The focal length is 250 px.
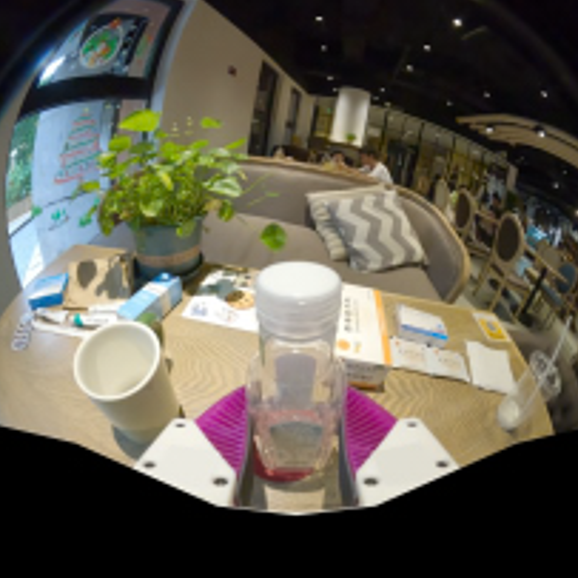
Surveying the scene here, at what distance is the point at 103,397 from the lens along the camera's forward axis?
12.4 cm

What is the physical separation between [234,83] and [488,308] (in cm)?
354.9

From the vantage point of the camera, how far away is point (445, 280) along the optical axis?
0.940 meters

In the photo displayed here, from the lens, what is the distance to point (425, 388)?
288 mm

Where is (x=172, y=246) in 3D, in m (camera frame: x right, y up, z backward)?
(-0.184, 0.067, -0.357)

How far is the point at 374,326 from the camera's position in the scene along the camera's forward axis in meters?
0.308

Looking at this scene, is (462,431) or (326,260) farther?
(326,260)

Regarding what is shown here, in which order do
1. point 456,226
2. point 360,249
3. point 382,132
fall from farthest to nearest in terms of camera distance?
point 382,132 > point 456,226 > point 360,249

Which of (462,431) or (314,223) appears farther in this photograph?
(314,223)

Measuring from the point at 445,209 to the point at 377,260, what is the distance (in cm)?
285.6

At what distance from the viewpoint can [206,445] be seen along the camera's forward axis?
3.24 inches

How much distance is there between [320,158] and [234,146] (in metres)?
3.626

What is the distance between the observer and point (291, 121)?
4636 mm

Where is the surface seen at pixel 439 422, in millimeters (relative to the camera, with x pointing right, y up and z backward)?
(192, -172, -239)

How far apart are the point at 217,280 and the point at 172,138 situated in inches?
65.72

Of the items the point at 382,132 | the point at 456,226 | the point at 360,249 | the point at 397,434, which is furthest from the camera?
the point at 382,132

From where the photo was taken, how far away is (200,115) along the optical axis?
1633mm

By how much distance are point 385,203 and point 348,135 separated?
3850 mm

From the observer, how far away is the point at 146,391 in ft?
0.487

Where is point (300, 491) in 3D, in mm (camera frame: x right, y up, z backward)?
(9, -186, -171)

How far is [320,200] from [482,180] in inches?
240.53

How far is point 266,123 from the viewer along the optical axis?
11.749 feet

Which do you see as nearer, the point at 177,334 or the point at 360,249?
the point at 177,334
